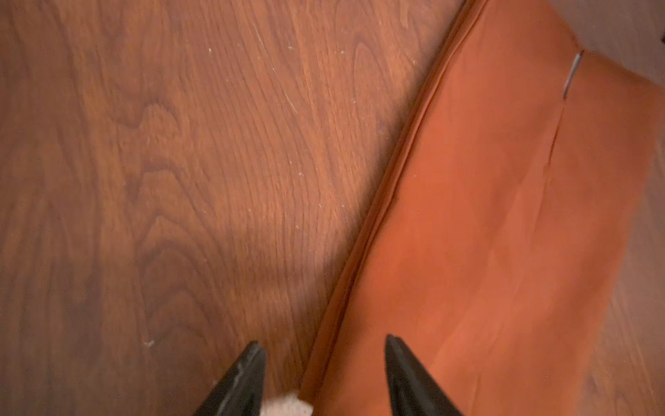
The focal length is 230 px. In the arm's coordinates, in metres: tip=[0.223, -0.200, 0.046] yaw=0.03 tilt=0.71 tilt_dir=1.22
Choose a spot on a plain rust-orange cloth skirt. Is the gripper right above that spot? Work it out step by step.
Plain rust-orange cloth skirt: at (481, 270)
Spot straight below the gripper: (309, 323)
Offset right in the image: about 0.112 m
Offset up in the image: about 0.024 m
Image right, in the arm's axes = (cos(yaw), sin(yaw)) = (cos(0.03), sin(0.03)) = (1.000, 0.030)
Image up, in the arm's axes = (-sin(yaw), cos(yaw)) = (-0.030, 1.000)
Move = offset right * image right + offset up * image up = 0.112 * (1.000, 0.030) + 0.024 * (-0.030, 1.000) = (0.111, 0.027) m
Goal = tip + move = (0.223, -0.200) + (0.111, 0.027) = (0.334, -0.173) m
Distance to move = sqrt(0.111^2 + 0.027^2) = 0.114 m
Lined up (within 0.02 m)? 0.114 >= 0.02, so no
